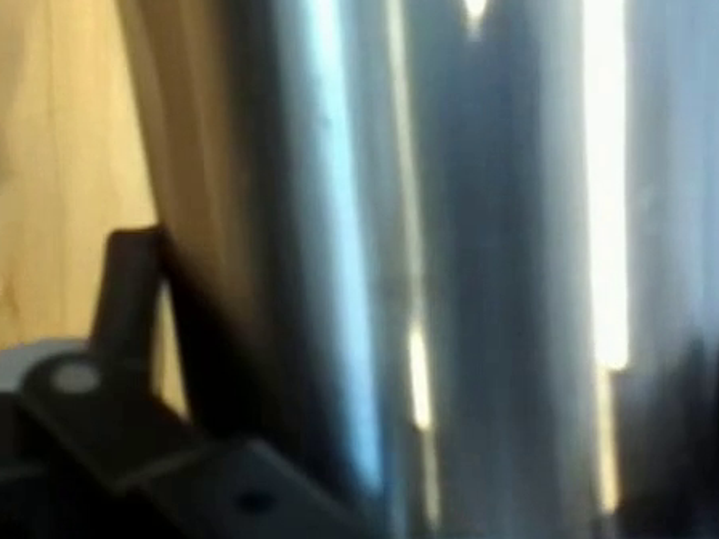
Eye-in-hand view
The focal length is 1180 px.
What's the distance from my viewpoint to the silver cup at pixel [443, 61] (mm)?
Approximately 125 mm
